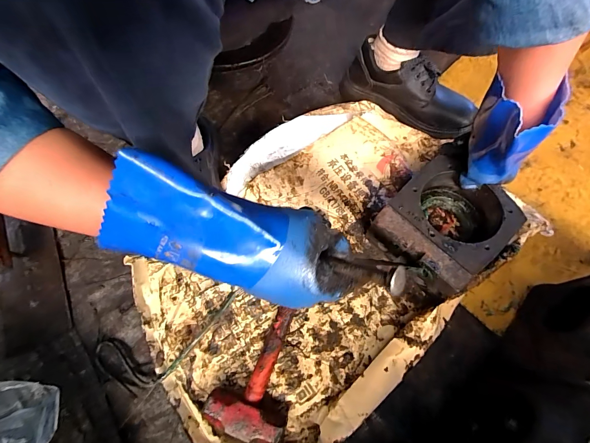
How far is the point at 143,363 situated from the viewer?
449 mm

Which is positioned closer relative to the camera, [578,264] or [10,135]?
[10,135]

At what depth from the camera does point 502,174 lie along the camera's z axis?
39.1 cm

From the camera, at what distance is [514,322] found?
1.461ft

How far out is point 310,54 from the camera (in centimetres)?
67.5

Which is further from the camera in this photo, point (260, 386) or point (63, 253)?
point (63, 253)

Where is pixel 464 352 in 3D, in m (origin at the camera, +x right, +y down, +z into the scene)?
(0.245, 0.188, 0.435)

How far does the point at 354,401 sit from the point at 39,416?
1.253 ft

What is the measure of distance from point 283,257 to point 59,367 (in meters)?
0.45

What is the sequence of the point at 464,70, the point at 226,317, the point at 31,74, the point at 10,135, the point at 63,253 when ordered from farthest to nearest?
the point at 464,70 > the point at 63,253 > the point at 226,317 > the point at 10,135 > the point at 31,74

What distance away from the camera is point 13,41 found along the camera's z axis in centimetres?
13.2

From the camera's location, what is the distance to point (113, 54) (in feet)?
0.49

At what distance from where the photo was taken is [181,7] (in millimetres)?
157

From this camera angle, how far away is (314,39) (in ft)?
2.25

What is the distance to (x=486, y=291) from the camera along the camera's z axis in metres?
0.47

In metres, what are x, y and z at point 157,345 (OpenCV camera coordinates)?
(-0.203, 0.183, 0.446)

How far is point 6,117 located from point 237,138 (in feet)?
1.36

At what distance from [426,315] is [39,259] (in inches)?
23.92

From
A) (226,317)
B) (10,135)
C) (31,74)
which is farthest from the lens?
(226,317)

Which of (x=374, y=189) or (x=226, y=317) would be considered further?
(x=374, y=189)

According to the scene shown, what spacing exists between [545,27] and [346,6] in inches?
22.62

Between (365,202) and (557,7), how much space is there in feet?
1.05

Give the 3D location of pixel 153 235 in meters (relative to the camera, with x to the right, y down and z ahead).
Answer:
(-0.096, 0.010, 0.203)
